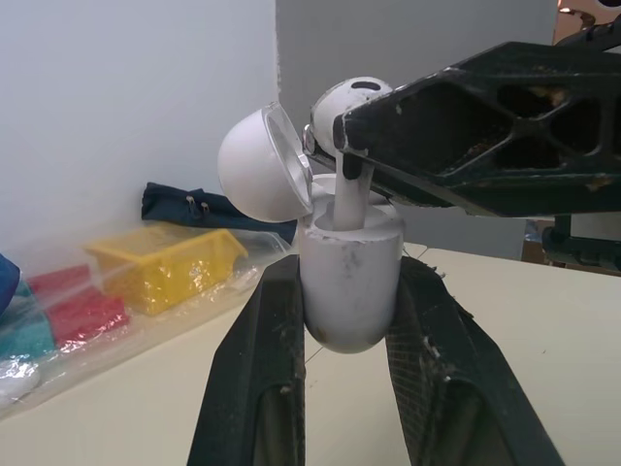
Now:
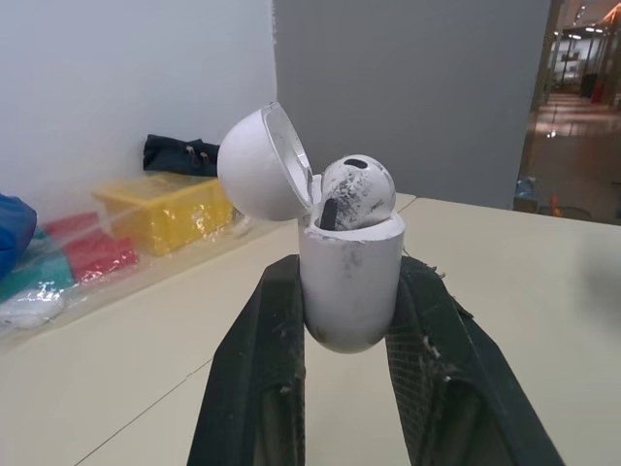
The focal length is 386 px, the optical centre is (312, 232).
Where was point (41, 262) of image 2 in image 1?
[19, 328]
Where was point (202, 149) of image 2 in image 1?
[203, 199]
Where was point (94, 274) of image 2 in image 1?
[76, 344]
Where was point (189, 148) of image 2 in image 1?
[189, 198]
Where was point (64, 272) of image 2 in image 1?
[44, 339]
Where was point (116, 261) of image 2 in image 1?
[103, 328]
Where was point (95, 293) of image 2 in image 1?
[77, 365]
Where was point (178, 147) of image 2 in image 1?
[178, 196]
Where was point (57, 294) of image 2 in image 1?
[31, 369]
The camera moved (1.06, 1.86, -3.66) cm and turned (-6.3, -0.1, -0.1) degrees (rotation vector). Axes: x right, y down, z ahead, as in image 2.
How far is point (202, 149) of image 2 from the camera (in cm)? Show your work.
Match in image 1: (203, 199)
Lens distortion: small
Corrected for the turn = (203, 199) rotated by (6.3, 0.1, 0.1) degrees = (202, 155)
Shift in y = 155 - 149 = 6 px, too small to triangulate
Estimated depth ≈ 57.2 cm
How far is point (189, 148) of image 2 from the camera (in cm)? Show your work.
Match in image 1: (189, 198)
Lens distortion: small
Corrected for the turn = (189, 198) rotated by (6.3, 0.1, 0.1) degrees = (188, 154)
Shift in y = 154 - 148 = 6 px, too small to triangulate
Estimated depth ≈ 56.1 cm
